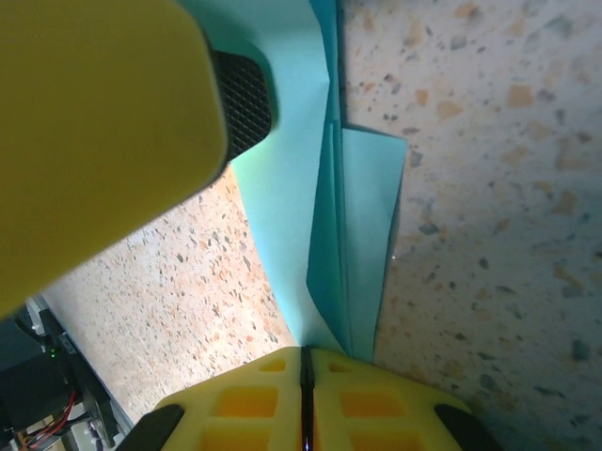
(1) Work out where to send the fingers, relative to themselves, to reach the paper at (318, 183). Give it in meters.
Solution: 0.002 m to the right, 0.048 m up, 0.001 m forward
